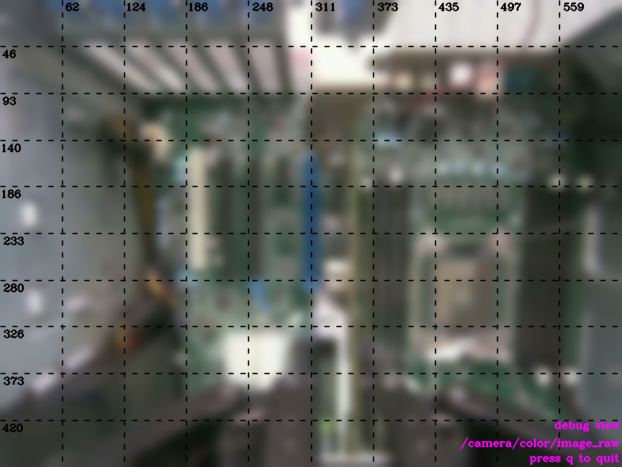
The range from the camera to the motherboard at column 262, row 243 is 286 millimeters.
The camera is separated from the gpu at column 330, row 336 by 132 millimeters.
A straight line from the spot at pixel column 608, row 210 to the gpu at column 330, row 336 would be 254 millimeters long.
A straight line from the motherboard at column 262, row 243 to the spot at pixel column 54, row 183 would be 140 millimeters long.
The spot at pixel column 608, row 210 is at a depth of 270 millimeters.
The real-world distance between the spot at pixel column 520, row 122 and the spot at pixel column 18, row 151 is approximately 308 millimeters.
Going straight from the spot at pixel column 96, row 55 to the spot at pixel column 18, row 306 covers 129 millimeters.
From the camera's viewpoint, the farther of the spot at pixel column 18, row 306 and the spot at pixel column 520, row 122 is the spot at pixel column 520, row 122.
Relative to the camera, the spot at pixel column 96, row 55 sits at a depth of 196 millimeters.
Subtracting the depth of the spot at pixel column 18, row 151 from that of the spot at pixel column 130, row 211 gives 101 millimeters.
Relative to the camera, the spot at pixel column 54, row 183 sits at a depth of 181 millimeters.
